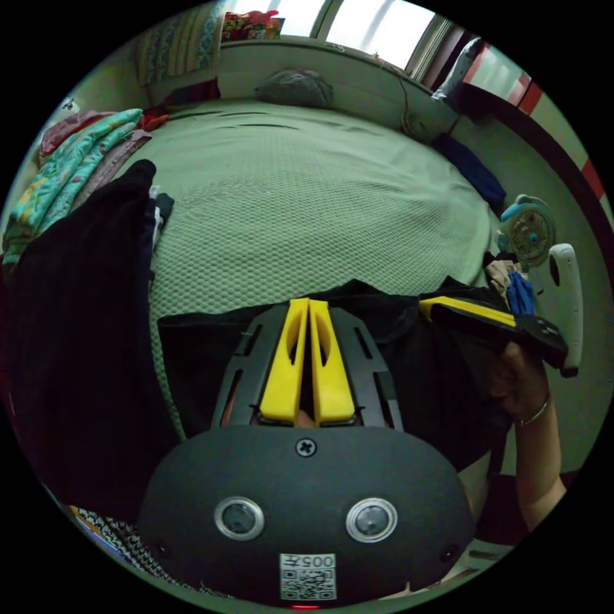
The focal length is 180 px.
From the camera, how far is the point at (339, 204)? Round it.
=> 33 centimetres
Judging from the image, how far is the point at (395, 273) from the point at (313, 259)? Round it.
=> 15 centimetres
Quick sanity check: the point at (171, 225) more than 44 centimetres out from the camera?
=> nope
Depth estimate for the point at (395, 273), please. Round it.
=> 30 centimetres
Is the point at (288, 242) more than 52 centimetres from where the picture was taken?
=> nope
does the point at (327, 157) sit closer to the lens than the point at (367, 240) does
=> nope
